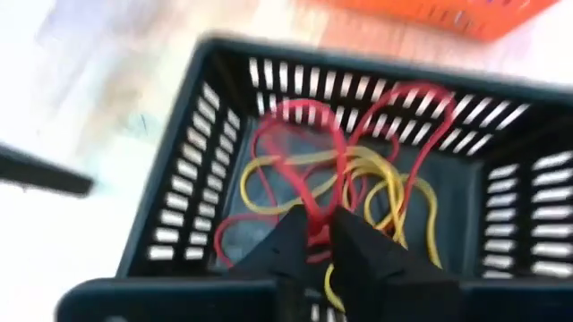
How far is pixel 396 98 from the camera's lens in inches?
5.06

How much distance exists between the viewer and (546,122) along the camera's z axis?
0.115 m

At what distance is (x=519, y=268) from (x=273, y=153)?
124 mm

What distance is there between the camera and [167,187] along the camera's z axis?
115mm

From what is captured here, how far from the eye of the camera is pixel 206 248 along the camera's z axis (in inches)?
5.80

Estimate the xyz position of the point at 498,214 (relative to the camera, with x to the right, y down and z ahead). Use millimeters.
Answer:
(99, 24, 136)

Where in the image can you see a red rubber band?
[338,154]

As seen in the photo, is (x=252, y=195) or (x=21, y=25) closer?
(x=252, y=195)

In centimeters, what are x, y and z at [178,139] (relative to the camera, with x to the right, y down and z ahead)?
(-4.5, -1.0, 11.7)

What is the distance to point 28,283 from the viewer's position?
0.159m

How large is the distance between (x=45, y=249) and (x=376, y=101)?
197 millimetres

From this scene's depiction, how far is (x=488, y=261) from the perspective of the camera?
0.446ft

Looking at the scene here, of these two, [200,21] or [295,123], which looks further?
[200,21]

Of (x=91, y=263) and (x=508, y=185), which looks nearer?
(x=508, y=185)

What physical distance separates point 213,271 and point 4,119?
0.175 meters

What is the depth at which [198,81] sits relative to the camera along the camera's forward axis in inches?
4.82

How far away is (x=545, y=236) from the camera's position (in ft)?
0.364

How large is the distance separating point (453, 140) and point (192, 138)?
0.416 feet
